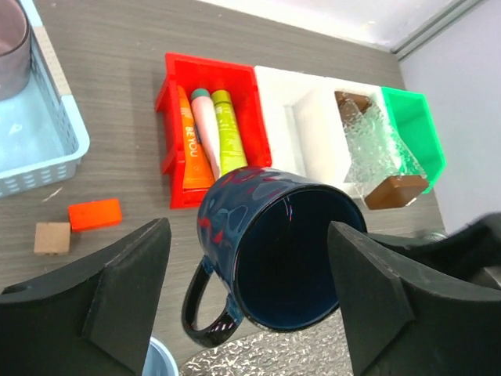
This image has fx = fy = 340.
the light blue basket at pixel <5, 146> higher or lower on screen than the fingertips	higher
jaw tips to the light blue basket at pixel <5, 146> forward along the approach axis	7 in
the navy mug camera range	9 in
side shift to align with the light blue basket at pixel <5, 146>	left 10 in
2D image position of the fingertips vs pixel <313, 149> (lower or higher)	lower
